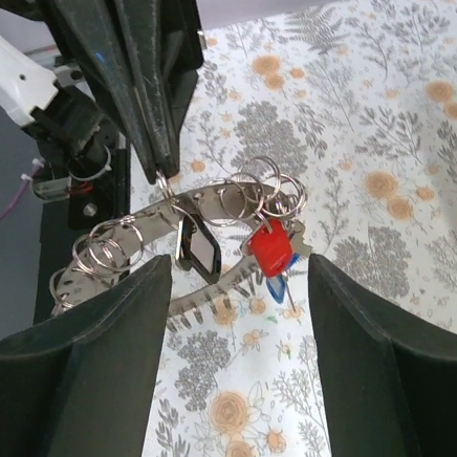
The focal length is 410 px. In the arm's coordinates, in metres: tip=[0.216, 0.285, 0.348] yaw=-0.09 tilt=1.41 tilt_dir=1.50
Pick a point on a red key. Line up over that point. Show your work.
Red key: at (274, 241)
Spot straight below the gripper: (285, 387)
Error right in the image ≈ 0.012 m (as if seen from straight overhead; perspective puts the point's pixel left of the landing spot)
Error up in the image ≈ 0.020 m
Image right, in the arm's axes = (cos(yaw), sin(yaw)) = (cos(-0.09), sin(-0.09)) = (0.996, -0.090)
Image up, in the arm's axes = (-sin(yaw), cos(yaw)) = (0.090, 0.996)
Move = error right * image right + error up * image up = 0.012 * (0.996, -0.090) + 0.020 * (0.090, 0.996) = (0.014, 0.019) m
Goal = tip + move = (0.216, 0.285) + (0.014, 0.019) = (0.230, 0.304) m
Distance to move = sqrt(0.014^2 + 0.019^2) = 0.024 m
Lined up already (within 0.02 m)? 0.024 >= 0.02, so no
